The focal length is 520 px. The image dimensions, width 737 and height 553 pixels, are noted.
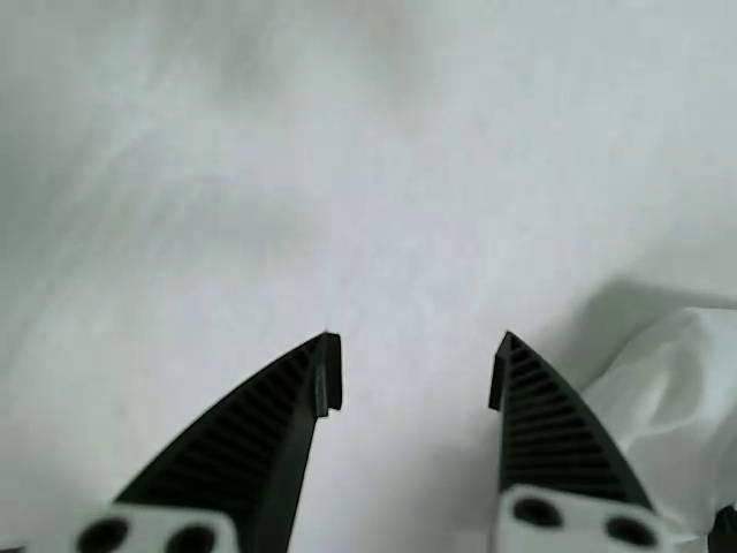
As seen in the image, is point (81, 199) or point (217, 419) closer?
point (217, 419)

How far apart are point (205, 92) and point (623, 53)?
0.128m

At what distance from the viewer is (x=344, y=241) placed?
18.3 centimetres

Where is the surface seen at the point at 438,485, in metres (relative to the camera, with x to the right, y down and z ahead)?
(0.031, 0.094, 0.233)

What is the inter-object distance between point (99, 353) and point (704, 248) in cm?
22.7

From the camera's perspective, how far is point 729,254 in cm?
18.8

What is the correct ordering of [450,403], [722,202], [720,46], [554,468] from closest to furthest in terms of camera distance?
[554,468] → [720,46] → [722,202] → [450,403]

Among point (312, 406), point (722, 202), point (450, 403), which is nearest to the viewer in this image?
point (312, 406)

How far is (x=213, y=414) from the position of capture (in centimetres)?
9.9

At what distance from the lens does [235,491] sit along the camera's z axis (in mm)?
84

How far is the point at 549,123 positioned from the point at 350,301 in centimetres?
9.1

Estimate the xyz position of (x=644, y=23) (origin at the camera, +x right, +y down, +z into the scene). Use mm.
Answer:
(82, -75, 155)

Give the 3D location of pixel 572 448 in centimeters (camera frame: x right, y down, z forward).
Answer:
(3.5, 2.9, 8.9)

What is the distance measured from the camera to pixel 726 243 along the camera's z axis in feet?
0.611

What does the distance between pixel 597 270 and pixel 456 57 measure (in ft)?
0.298

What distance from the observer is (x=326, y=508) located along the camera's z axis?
238mm

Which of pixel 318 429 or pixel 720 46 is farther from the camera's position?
pixel 318 429

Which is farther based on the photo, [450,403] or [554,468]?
[450,403]

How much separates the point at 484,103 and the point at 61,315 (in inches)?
6.59

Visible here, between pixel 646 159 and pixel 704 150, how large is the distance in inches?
0.74

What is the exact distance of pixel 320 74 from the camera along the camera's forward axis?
159 mm

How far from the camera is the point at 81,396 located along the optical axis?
209mm

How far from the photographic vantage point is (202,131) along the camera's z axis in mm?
166
